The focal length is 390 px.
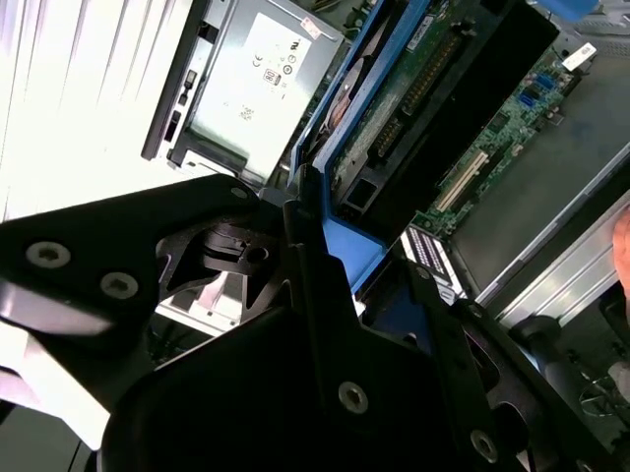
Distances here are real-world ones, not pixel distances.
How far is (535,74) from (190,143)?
1.195 ft

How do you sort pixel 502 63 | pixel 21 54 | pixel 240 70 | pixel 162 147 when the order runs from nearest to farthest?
pixel 502 63 → pixel 240 70 → pixel 162 147 → pixel 21 54

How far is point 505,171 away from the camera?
18.28 inches

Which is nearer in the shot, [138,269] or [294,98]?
[138,269]

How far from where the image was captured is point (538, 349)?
0.59 metres

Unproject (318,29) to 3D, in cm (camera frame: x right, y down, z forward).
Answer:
(0.3, -14.6, 27.5)

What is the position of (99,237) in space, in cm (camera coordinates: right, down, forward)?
(-4.2, 0.1, 7.5)

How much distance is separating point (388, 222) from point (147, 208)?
0.253 ft

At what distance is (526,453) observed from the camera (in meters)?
0.09

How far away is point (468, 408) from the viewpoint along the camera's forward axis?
0.254ft

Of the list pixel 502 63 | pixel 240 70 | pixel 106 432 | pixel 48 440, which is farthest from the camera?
pixel 48 440

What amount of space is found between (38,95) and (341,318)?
0.54m

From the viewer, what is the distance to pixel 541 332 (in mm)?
600

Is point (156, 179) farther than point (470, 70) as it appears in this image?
Yes

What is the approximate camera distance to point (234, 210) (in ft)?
0.34

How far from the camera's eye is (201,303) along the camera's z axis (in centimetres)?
60.0

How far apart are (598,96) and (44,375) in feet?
1.57

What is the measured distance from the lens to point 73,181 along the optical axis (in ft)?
1.70

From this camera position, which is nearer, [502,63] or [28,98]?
[502,63]

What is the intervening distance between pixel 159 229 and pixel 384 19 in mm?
151

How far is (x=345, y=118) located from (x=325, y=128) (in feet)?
0.12

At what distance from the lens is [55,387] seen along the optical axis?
6.6cm

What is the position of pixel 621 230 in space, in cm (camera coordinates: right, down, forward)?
(41.0, -0.5, 51.2)
